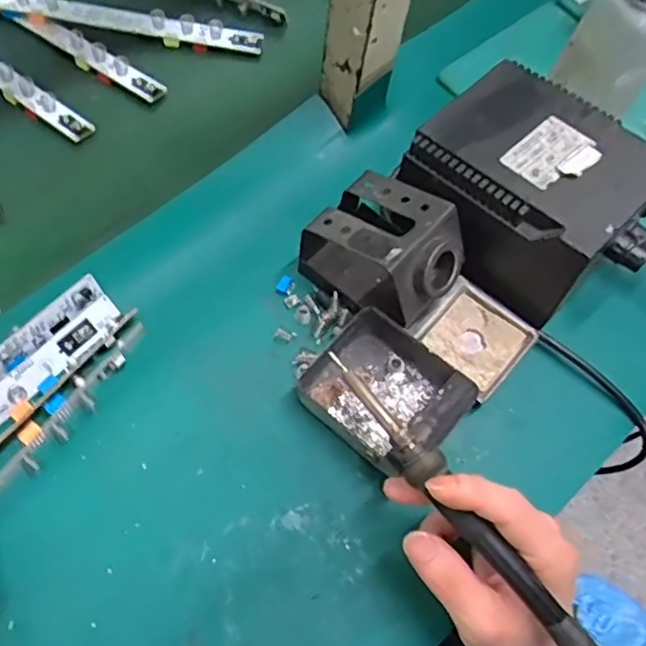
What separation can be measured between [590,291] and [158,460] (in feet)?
1.07

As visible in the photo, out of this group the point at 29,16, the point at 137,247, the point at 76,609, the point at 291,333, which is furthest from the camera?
the point at 29,16

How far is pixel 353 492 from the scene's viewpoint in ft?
1.21

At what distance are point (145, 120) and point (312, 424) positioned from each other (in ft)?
0.96

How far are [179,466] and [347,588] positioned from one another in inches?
5.00

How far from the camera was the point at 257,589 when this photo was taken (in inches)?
13.30

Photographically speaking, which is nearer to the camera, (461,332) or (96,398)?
(96,398)

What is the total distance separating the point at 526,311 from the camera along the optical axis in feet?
1.39

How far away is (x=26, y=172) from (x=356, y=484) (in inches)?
13.52

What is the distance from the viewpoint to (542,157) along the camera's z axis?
389mm

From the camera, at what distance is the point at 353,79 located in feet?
1.49

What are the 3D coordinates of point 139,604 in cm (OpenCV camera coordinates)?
(-10.7, 16.3, 32.7)

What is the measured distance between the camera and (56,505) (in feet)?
1.13

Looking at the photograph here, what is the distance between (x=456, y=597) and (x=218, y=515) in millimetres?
147

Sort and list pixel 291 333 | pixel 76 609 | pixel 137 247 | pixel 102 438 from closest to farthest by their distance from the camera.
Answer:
1. pixel 76 609
2. pixel 102 438
3. pixel 291 333
4. pixel 137 247

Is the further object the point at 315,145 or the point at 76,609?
the point at 315,145

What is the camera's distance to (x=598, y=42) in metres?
0.44

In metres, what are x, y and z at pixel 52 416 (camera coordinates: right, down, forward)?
(-0.169, 0.059, 0.357)

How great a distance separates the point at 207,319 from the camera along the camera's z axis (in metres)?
0.42

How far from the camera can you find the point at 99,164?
47.5 cm

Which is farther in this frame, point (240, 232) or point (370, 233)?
point (240, 232)

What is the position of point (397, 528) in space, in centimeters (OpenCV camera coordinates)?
(4.5, 12.5, 35.5)

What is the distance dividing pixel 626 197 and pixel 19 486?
0.41 metres
